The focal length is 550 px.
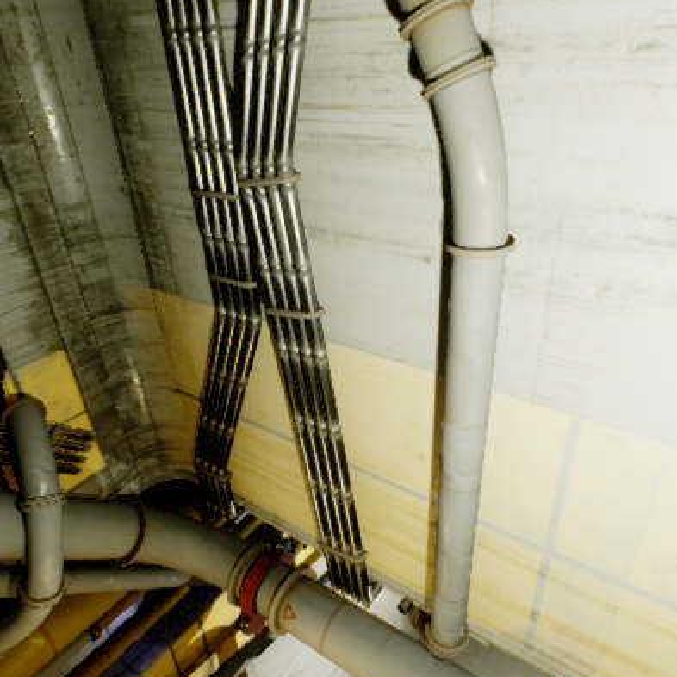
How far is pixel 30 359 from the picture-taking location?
4442 mm

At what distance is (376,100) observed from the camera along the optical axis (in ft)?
9.31

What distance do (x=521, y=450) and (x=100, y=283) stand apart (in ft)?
12.0

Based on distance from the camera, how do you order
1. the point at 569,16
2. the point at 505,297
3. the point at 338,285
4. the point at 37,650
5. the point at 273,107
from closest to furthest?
the point at 569,16 → the point at 505,297 → the point at 273,107 → the point at 338,285 → the point at 37,650

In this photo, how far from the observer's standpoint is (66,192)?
4.37m

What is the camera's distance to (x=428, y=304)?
3155 millimetres

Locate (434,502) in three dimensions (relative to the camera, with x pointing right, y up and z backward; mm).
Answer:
(672, -1149, -3797)

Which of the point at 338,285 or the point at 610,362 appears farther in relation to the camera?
the point at 338,285

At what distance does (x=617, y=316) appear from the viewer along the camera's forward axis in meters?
2.57

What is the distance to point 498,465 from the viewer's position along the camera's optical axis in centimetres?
334

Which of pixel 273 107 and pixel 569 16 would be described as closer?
pixel 569 16

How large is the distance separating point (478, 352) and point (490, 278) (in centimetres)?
40

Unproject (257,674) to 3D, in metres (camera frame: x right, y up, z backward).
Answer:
(-1.31, -5.44, -8.61)

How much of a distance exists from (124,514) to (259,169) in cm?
329

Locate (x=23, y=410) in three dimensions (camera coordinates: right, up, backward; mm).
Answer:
(-2407, -561, -4149)

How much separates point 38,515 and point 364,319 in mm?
2737

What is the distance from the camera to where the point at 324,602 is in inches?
184

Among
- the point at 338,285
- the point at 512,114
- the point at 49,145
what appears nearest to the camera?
the point at 512,114

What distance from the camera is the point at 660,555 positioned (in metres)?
2.94

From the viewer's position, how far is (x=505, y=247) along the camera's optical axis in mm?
2533

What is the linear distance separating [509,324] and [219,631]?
6.70 meters

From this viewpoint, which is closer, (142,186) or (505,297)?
(505,297)

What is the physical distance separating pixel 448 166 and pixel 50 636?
5.28m
